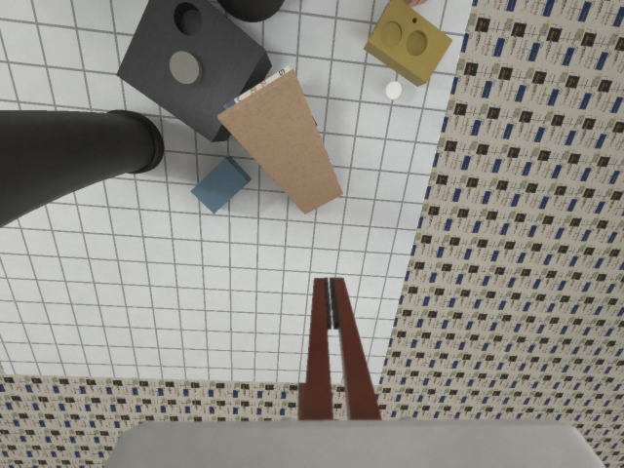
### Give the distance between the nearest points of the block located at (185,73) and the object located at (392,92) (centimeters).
16.7 cm

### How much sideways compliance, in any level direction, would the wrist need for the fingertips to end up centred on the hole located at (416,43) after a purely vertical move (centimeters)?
24.0 cm

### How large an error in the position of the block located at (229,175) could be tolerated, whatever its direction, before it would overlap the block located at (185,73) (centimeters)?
2.3 cm

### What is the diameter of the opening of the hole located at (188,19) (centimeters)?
3.1 cm

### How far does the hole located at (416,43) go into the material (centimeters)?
0.9 cm

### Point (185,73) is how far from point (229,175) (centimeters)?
13.6 cm

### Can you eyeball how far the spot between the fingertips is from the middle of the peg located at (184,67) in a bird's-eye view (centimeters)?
20.9 cm

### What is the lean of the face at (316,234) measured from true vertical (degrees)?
90 deg

